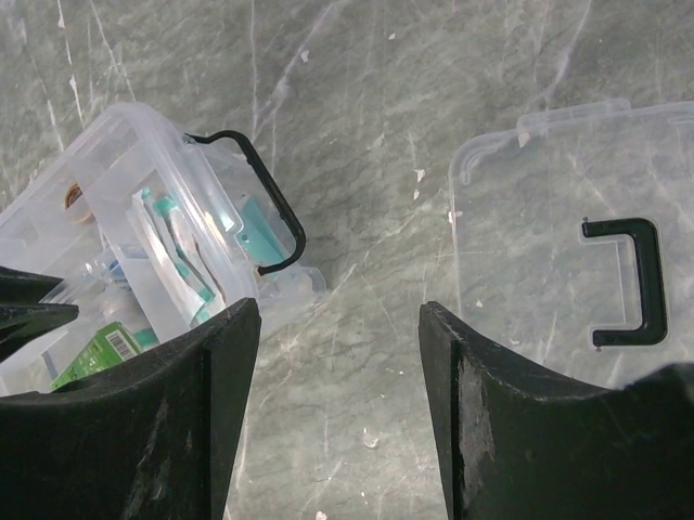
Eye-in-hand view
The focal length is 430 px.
If a robot misplaced the black handle at (650,284) onto the black clip at (273,190)'s location, which direction in the image fixes it, right or left?
=> right
If a plan requires the black clip at (273,190) to be right of the gripper in the camera view, is that requirement met?
=> no
A crop window starts centred on the image; to move it farther from the black handle at (650,284), should it slide right or left?
=> left
